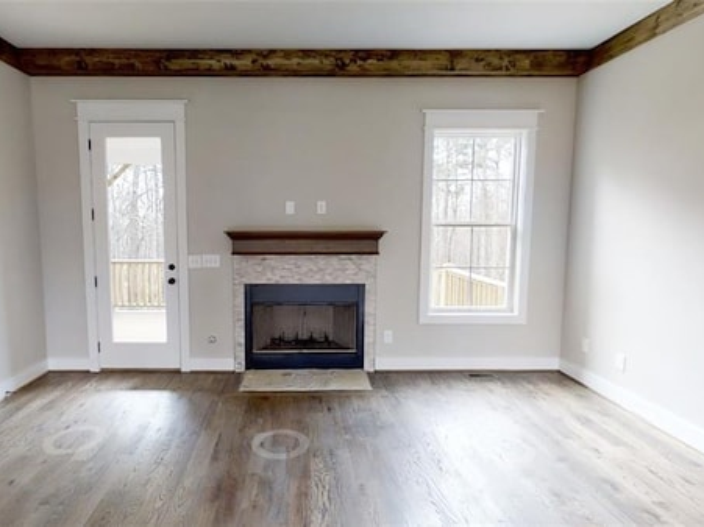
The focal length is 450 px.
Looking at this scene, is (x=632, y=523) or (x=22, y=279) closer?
(x=632, y=523)

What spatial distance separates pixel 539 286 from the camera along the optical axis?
176 inches

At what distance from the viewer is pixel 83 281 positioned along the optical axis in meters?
3.91

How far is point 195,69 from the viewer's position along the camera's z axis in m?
3.77

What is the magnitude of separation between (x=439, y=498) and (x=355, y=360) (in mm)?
1954

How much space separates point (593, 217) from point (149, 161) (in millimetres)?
3893

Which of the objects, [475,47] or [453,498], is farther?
[475,47]

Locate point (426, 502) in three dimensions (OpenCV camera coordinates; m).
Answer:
(0.37, 1.21, 2.36)

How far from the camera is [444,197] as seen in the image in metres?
4.36

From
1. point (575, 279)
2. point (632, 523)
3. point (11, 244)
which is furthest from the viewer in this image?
point (575, 279)

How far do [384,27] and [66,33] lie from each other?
7.99 feet

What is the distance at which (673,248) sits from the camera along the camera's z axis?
3.32 meters

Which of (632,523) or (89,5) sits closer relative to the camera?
(632,523)

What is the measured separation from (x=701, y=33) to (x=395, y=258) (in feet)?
8.27

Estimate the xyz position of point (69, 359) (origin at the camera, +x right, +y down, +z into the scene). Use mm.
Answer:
(-2660, 904, 3979)

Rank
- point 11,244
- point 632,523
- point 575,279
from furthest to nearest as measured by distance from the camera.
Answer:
1. point 575,279
2. point 11,244
3. point 632,523

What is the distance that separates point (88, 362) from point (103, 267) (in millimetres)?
921

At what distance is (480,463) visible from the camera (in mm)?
2787

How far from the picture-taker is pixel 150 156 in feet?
12.8

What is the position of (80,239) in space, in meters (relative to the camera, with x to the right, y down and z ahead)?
(-2.49, -0.22, 3.88)

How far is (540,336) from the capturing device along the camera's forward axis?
178 inches

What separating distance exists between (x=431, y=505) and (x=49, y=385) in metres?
3.27

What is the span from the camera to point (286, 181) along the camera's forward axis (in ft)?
13.4
